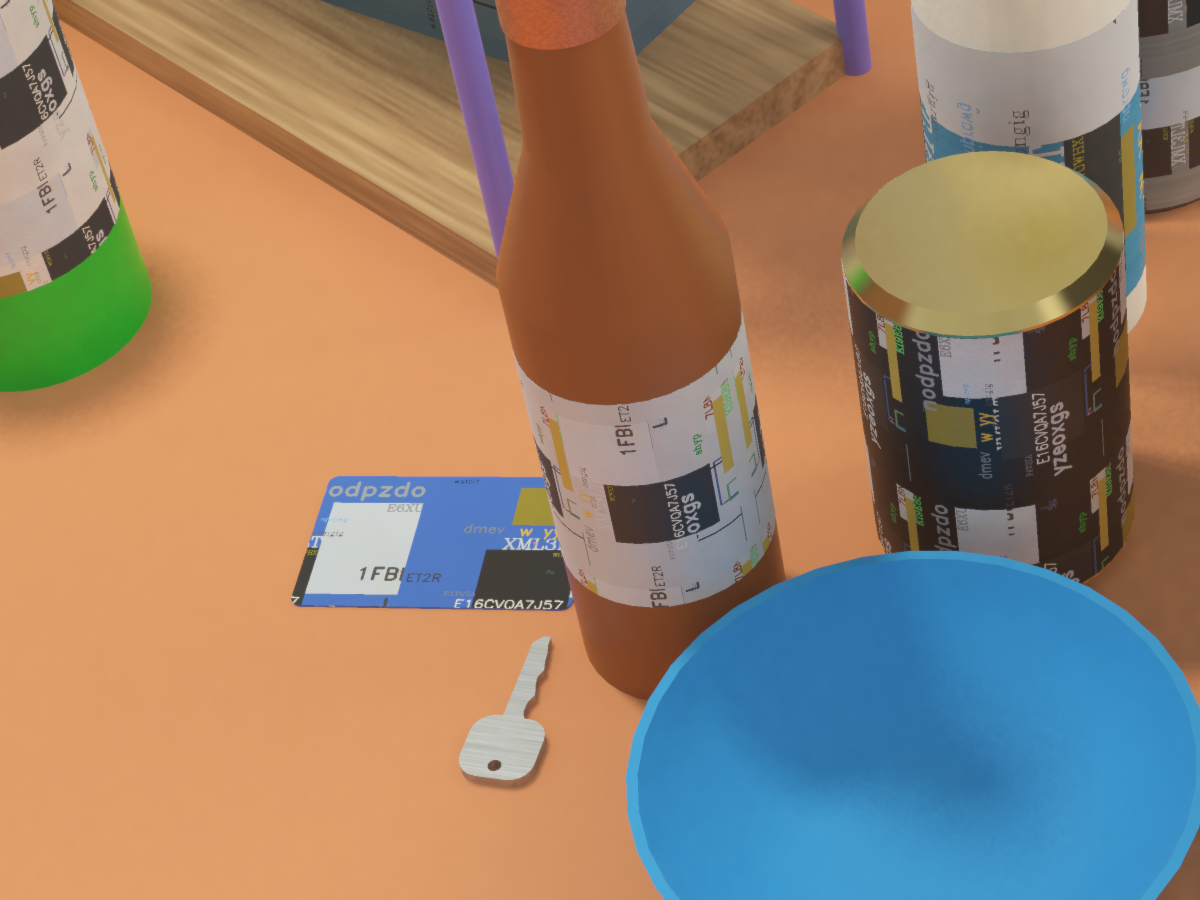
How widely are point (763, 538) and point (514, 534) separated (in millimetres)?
106

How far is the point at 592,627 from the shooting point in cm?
78.2

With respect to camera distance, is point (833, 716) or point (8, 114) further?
point (8, 114)

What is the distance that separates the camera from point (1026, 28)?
2.541 feet

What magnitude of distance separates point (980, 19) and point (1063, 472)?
5.02 inches

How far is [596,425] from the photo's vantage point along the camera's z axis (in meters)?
0.714

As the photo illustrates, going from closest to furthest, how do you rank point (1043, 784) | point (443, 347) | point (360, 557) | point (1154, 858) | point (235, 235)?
point (1154, 858) < point (1043, 784) < point (360, 557) < point (443, 347) < point (235, 235)

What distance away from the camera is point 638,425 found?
713mm

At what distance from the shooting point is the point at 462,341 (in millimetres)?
912

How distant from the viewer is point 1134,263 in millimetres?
851

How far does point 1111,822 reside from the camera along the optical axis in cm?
72.1

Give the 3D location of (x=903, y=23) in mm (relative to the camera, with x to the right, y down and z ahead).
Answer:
(107, -151, 998)

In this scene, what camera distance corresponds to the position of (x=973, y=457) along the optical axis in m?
0.749

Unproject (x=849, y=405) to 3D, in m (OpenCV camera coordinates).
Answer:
(0.076, -0.014, 0.862)

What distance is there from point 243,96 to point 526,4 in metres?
0.376

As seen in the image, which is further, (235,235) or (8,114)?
(235,235)

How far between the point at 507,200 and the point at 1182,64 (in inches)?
8.32
